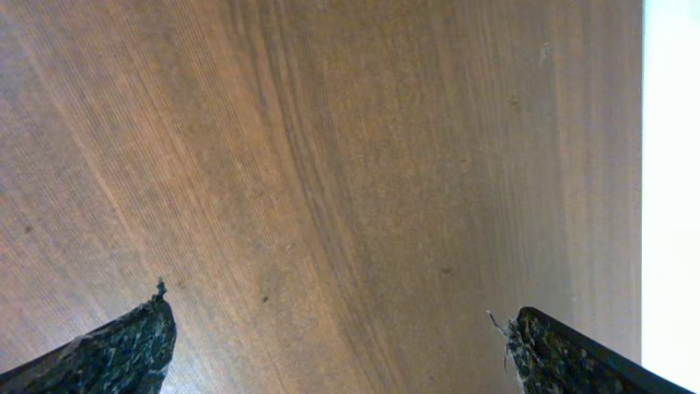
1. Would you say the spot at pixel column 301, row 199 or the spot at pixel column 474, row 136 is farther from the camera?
The spot at pixel column 474, row 136
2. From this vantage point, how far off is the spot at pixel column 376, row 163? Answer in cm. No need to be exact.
27 centimeters
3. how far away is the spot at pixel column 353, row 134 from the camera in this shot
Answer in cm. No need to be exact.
26 centimeters
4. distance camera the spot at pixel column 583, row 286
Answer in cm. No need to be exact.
43 centimeters
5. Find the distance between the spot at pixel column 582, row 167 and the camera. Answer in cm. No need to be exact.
38 centimeters
